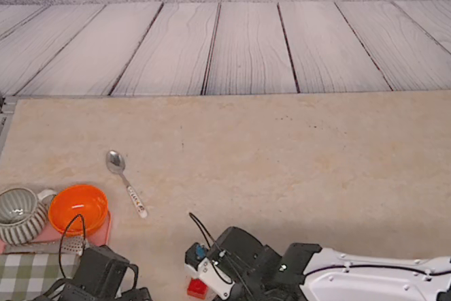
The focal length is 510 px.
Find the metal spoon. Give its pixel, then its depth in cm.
(115, 159), 109.5 cm
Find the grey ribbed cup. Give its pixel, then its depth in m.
(18, 216), 1.018 m
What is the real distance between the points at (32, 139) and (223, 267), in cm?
64.3
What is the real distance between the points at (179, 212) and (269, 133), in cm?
29.1
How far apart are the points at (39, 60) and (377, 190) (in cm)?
80.8
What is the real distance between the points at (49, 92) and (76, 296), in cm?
72.6
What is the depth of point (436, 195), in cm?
105.9
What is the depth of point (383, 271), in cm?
55.1
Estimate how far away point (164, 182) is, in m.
1.083
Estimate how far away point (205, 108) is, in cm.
122.1
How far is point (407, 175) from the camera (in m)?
1.089
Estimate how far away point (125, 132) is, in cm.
118.3
